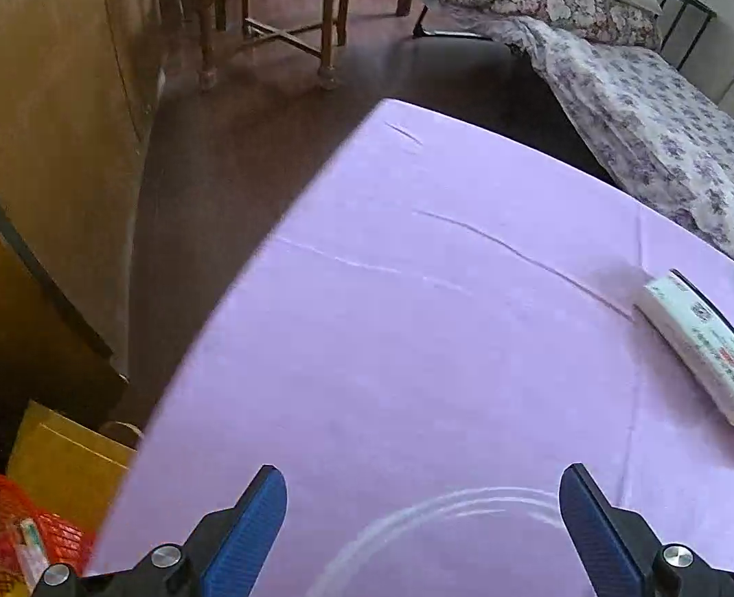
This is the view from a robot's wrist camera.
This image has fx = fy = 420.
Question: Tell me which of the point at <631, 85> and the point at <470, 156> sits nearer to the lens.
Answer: The point at <470, 156>, it seems.

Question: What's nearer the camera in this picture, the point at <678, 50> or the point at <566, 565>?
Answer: Looks like the point at <566, 565>.

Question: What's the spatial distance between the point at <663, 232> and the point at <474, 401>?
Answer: Close to 8.9 inches.

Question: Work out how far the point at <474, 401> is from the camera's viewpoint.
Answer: Depth: 7.3 inches.

